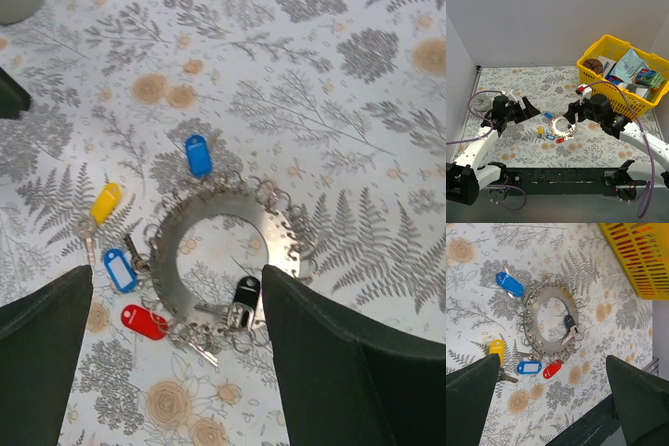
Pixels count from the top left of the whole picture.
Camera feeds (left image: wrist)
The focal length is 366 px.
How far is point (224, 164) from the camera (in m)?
0.37
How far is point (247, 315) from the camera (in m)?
0.32
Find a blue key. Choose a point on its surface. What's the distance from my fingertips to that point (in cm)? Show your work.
Where the fingertips would meet: pixel (175, 274), depth ≈ 14.9 cm
Blue key: pixel (198, 155), depth ≈ 37.0 cm
Forward = object depth - fingertip depth = 37.0 - 14.9 = 22.1 cm
Right of the fingertips ≈ 2.1 cm
Down from the fingertips ≈ -9.1 cm
Total distance = sqrt(forward^2 + right^2 + down^2) = sqrt(22.1^2 + 2.1^2 + (-9.1)^2) = 24.0 cm
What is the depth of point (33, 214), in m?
0.40
